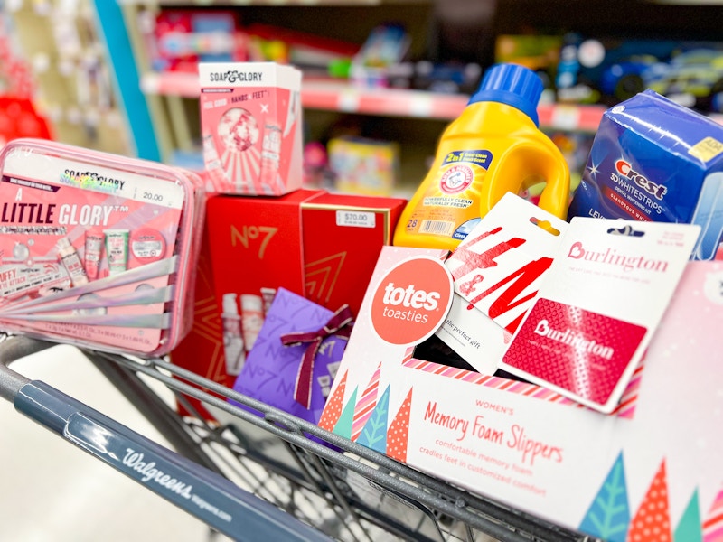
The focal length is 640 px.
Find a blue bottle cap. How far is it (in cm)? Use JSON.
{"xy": [511, 88], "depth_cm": 60.4}
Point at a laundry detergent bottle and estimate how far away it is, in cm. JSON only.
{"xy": [485, 162], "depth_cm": 57.8}
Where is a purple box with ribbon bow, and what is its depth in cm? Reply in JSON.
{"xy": [295, 355], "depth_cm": 62.5}
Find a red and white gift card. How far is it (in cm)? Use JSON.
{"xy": [599, 307], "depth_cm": 45.5}
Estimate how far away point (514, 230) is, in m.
0.53
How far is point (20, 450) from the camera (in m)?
0.93
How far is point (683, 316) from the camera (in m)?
0.43
